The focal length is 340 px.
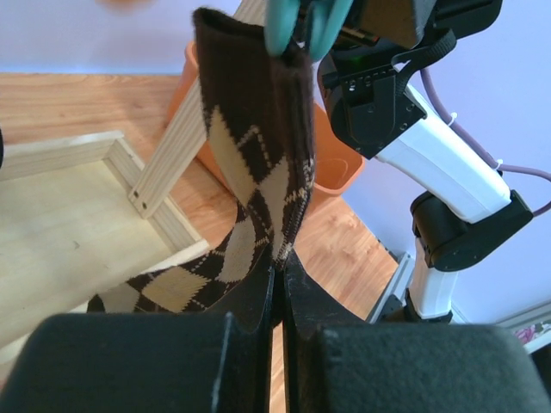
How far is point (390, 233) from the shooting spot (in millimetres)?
966

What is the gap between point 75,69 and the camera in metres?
0.618

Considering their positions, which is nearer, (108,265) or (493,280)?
(108,265)

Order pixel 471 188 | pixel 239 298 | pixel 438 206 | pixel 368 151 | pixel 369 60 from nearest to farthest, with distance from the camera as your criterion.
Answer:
pixel 239 298 → pixel 369 60 → pixel 368 151 → pixel 471 188 → pixel 438 206

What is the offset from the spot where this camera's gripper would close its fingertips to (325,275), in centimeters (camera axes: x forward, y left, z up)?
(54.9, -9.3, -11.8)

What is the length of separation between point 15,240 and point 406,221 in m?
0.856

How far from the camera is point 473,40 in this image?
70.8 cm

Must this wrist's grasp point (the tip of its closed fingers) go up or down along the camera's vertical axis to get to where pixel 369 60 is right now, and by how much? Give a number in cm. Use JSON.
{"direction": "up", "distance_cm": 12.1}

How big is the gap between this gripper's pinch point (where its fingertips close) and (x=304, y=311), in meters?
0.072

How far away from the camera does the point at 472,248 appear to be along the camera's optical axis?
0.398m

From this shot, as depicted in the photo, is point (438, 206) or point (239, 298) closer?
point (239, 298)

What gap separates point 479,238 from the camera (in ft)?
1.270

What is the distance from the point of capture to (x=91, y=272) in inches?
16.72

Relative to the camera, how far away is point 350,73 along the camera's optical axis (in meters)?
0.226

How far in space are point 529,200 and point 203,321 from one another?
93.0cm

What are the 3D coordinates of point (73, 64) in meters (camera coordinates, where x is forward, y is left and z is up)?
(0.610, 0.382, 0.265)

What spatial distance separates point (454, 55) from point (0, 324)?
0.904m

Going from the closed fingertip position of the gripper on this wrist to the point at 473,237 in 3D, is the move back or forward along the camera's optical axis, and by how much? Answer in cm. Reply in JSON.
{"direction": "forward", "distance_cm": 23.6}

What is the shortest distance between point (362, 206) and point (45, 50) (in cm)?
80.0

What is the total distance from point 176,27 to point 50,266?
0.557m

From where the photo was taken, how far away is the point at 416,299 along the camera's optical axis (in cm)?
58.1

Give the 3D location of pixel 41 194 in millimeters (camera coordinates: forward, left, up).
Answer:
(444, 320, 19)

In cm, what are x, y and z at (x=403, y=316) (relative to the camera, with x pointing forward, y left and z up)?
(64.0, -23.4, -20.5)

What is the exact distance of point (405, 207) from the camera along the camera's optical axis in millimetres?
921

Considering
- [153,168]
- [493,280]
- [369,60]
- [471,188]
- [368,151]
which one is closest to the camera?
[369,60]

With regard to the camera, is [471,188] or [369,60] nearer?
[369,60]

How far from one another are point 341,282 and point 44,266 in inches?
20.77
